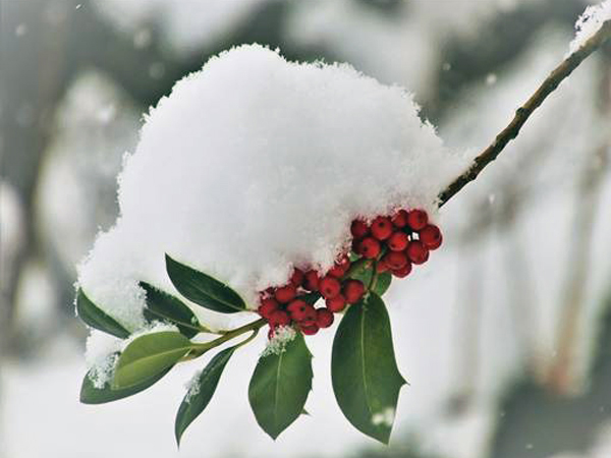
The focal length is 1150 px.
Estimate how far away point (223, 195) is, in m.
0.449
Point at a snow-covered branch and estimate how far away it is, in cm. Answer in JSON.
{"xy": [529, 111], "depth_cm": 44.1}
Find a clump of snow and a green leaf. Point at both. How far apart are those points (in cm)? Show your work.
Clump of snow: pixel (262, 176), depth ≈ 44.6 cm
Green leaf: pixel (367, 368), depth ≈ 44.5 cm
Gap in the image plane ≈ 8.5 cm
Depth gap = 44.6 - 44.5 = 0.1 cm
Distance = √(gap in the image plane² + depth gap²) = √(8.5² + 0.1²) = 8.5 cm
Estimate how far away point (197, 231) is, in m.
0.442
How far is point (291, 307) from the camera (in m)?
0.433
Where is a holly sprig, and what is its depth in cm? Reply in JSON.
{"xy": [272, 371], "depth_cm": 45.3}
